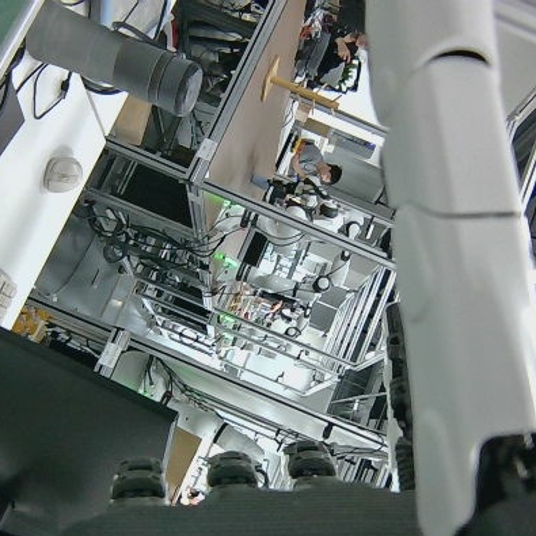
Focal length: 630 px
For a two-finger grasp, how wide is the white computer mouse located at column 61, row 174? Width-wise, the white computer mouse located at column 61, row 174 comes in at 6.3 centimeters.
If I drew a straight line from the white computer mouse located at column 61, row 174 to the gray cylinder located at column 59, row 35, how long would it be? The white computer mouse located at column 61, row 174 and the gray cylinder located at column 59, row 35 sit about 28.2 centimeters from each other.
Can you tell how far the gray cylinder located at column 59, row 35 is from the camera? The distance from the camera to the gray cylinder located at column 59, row 35 is 82.9 centimeters.
